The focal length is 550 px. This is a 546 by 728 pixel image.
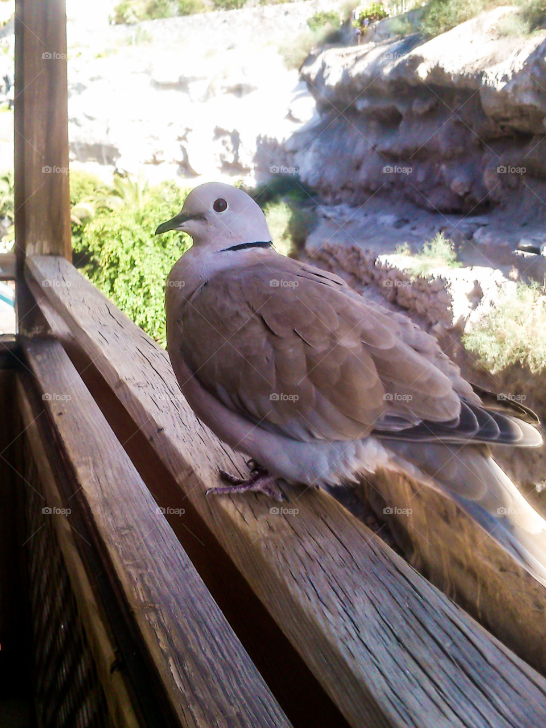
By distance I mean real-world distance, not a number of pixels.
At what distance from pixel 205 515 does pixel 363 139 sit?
7070 millimetres

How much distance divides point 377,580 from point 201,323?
0.35m

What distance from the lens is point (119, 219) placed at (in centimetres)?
589

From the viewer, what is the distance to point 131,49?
9.28 meters

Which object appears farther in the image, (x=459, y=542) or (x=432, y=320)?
(x=432, y=320)

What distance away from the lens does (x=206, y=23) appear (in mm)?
8445

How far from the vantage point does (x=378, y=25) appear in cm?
667

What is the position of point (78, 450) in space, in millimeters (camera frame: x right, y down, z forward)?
(-273, 122, 779)

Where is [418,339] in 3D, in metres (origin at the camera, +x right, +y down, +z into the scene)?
(0.17, -0.03, 0.66)

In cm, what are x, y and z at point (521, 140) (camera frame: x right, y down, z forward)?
(264, -237, 588)

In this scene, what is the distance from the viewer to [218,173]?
322 inches

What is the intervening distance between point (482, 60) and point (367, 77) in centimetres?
139

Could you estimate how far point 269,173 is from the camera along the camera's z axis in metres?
7.27

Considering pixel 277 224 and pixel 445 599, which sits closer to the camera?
pixel 445 599

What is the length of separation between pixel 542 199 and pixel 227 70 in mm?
5487

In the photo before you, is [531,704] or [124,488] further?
[124,488]

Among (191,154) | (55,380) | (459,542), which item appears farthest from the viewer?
(191,154)

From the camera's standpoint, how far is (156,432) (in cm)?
66

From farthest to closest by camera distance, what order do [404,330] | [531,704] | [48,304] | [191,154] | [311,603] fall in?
[191,154], [48,304], [404,330], [311,603], [531,704]

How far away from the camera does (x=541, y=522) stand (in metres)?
0.53

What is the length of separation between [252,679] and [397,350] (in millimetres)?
370

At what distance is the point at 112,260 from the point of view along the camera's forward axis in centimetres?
446

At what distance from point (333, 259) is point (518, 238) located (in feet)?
5.86
